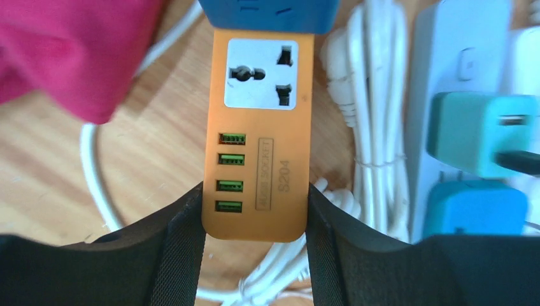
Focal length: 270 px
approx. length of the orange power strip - 9 cm
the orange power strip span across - 5 cm
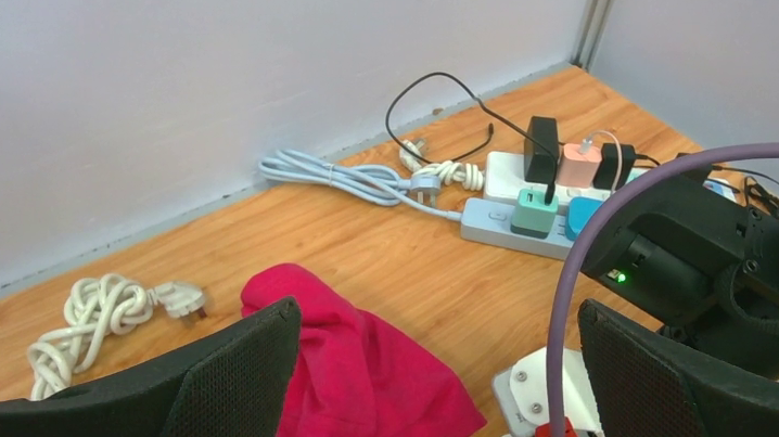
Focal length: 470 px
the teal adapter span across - 4 cm
